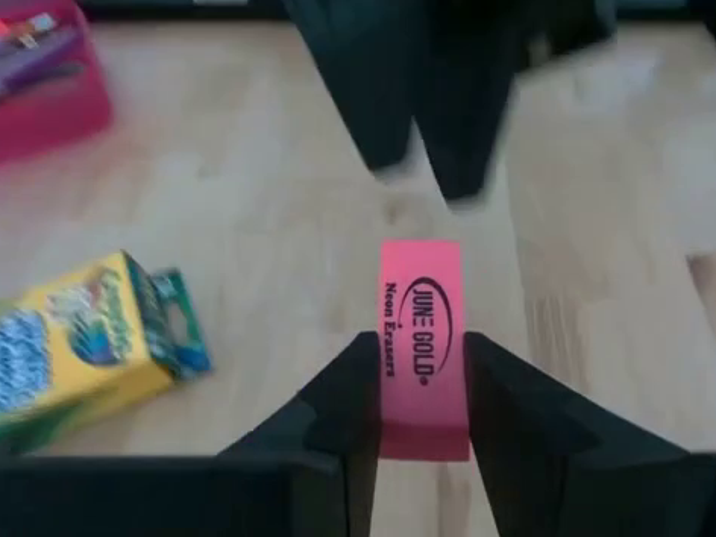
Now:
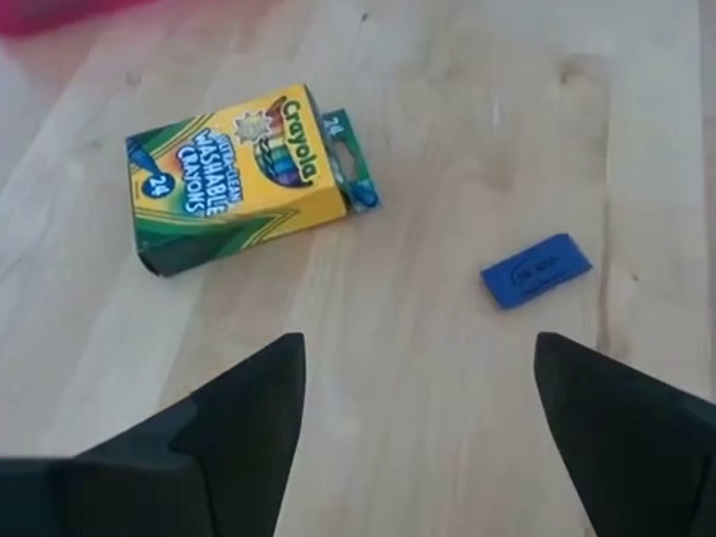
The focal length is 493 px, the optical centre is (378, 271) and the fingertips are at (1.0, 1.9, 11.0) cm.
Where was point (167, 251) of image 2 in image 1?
out of view
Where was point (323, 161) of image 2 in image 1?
[138, 334]
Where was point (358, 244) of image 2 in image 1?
[189, 414]
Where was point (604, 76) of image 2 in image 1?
[426, 215]
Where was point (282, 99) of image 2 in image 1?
[102, 270]
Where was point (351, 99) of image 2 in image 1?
[186, 257]
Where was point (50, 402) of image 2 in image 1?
out of view
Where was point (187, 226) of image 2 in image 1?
out of view
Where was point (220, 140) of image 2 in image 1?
[31, 320]
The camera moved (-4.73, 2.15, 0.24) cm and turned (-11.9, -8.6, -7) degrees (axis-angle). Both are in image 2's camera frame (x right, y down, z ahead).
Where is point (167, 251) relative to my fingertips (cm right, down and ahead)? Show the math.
Match in image 1: out of view, so can't triangulate
Depth by eye ≈ 22.8 cm
Right of the camera = (x - centre x) · depth / focal length = (167 - 378) · 22.8 / 493 = -9.8 cm
Down from the camera = (y - centre y) · depth / focal length = (251 - 271) · 22.8 / 493 = -0.9 cm
From the fingertips = (right, down, depth) - fingertips = (-9.8, -0.9, 22.8) - (1.0, 1.9, 11.0) = (-10.8, -2.8, 11.8) cm
Is that point where the fingertips would close? no
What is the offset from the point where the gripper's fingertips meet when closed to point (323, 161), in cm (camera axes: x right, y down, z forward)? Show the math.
Match in image 1: (138, 334)
Lens distortion: small
Corrected for the turn = (138, 334) rotated by (11.9, 8.6, 7) degrees = (224, 207)
Disparity in x = 224 - 323 = -99 px
Pixels from centre = 224 - 378 = -154 px
Depth = (focal length · move right - pixels from centre · move ahead) / disparity = (493 · (-4.73) - (-154) · 0.24) / (-99) = (-2331.89 - (-36.96)) / (-99) = -2294.93 / (-99) = 23.2 cm
Right of the camera = (x - centre x) · depth / focal length = (323 - 378) · 23.2 / 493 = -2.6 cm
Down from the camera = (y - centre y) · depth / focal length = (161 - 271) · 23.2 / 493 = -5.2 cm
From the fingertips = (right, down, depth) - fingertips = (-2.6, -5.2, 23.2) - (1.0, 1.9, 11.0) = (-3.6, -7.1, 12.2) cm
Is that point where the fingertips would close? no
